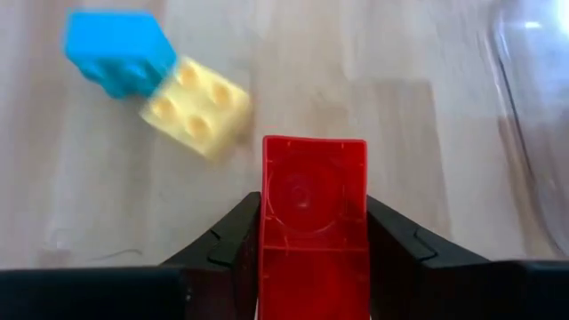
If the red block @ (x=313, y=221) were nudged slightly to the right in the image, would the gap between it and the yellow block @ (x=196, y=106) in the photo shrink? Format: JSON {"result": "no"}
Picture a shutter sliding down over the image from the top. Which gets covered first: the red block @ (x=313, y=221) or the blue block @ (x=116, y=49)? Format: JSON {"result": "the blue block"}
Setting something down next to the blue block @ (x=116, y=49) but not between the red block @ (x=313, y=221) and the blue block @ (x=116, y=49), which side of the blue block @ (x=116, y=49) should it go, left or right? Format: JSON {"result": "left"}
